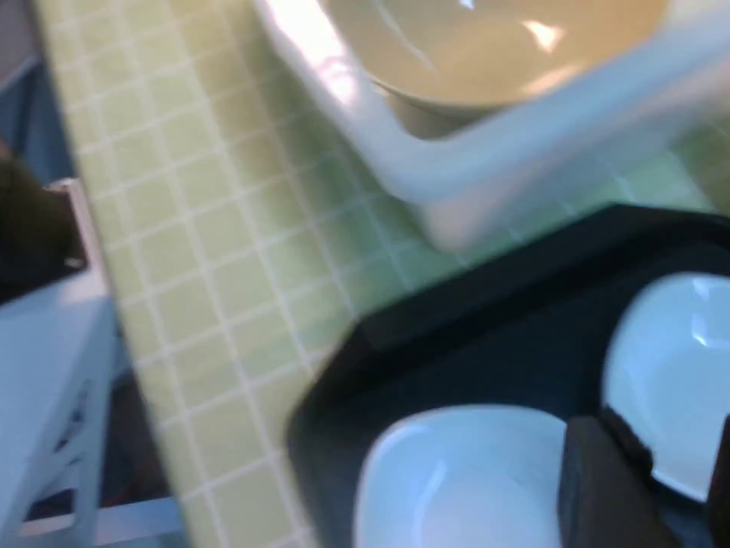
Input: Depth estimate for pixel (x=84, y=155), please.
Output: The camera is 530 millimeters from pixel (x=84, y=155).
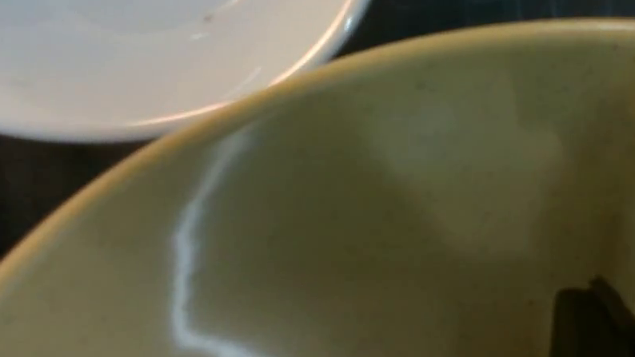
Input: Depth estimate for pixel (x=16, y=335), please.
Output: The camera is 108 millimeters from pixel (x=16, y=335).
